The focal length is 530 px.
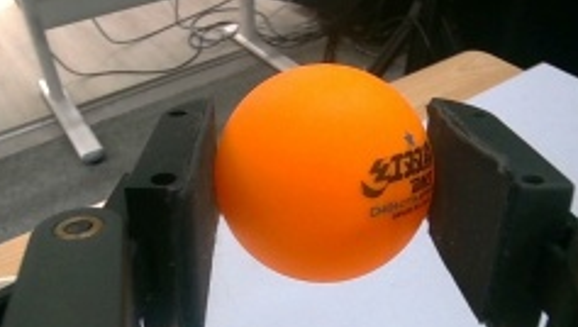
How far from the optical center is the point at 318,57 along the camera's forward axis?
210.3 cm

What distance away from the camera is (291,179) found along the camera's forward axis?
0.09m

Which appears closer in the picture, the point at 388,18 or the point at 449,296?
the point at 449,296

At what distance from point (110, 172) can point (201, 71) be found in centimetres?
62.9

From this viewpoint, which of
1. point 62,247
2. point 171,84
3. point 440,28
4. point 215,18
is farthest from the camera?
point 215,18

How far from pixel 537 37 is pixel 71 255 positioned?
1596 mm

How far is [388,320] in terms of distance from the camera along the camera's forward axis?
1.208ft

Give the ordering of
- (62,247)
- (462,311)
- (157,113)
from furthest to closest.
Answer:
1. (157,113)
2. (462,311)
3. (62,247)

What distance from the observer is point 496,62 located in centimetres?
70.7

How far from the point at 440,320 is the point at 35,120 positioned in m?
1.69

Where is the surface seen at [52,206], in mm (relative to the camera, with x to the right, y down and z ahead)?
(-643, 117, 1428)

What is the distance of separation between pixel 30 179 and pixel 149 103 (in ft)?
1.60

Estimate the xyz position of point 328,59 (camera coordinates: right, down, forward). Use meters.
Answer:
(0.149, -0.394, 2.046)

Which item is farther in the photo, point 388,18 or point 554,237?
point 388,18

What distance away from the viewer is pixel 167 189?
3.01 inches

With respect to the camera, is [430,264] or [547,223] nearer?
[547,223]

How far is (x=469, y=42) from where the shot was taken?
5.384 feet

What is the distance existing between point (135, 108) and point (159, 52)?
0.41m

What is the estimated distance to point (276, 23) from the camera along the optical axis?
2320 mm

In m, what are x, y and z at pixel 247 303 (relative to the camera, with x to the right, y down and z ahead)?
(-0.030, 0.102, 0.380)

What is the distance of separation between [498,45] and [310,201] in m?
1.64

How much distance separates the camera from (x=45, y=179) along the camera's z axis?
151.3cm

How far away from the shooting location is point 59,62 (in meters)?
1.90
